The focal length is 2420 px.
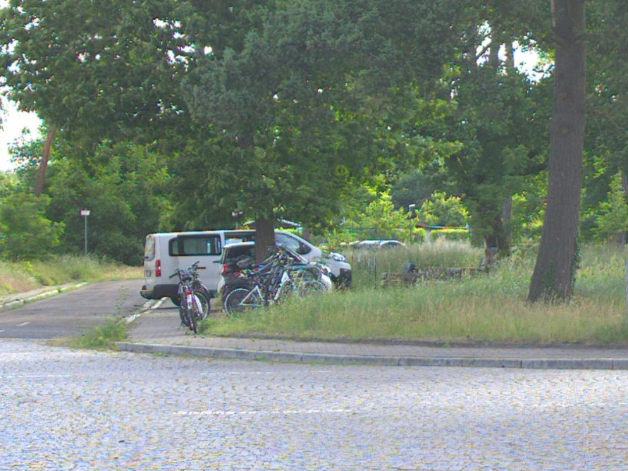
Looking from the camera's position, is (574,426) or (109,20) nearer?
(574,426)

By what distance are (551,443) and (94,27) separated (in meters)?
35.4

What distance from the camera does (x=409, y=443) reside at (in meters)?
17.5

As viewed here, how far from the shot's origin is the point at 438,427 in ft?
61.9

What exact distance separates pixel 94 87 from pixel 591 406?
30.1m

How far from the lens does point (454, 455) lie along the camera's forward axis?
1655 cm

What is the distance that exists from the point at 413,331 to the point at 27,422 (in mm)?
13974

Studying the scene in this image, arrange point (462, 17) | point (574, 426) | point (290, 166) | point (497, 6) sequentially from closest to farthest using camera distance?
point (574, 426) < point (462, 17) < point (497, 6) < point (290, 166)

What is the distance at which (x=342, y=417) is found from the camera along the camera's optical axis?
66.4ft

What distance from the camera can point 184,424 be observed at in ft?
64.4

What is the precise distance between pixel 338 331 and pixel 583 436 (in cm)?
1655

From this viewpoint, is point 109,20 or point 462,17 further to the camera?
point 109,20

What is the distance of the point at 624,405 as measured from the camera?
68.6 ft

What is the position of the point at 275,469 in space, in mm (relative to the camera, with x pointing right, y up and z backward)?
(-255, -1521, -15825)

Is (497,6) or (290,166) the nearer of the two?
(497,6)

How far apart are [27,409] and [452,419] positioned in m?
4.11

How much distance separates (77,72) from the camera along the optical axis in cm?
5250

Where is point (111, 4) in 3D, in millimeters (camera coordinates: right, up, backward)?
(-4261, 4831, -51154)

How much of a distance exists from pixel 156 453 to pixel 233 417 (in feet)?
11.6

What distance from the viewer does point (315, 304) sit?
3769cm

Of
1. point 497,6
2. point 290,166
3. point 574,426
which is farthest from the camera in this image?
point 290,166

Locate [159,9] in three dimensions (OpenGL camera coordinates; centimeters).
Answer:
(-304, 442, -4784)

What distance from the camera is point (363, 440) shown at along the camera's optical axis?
703 inches
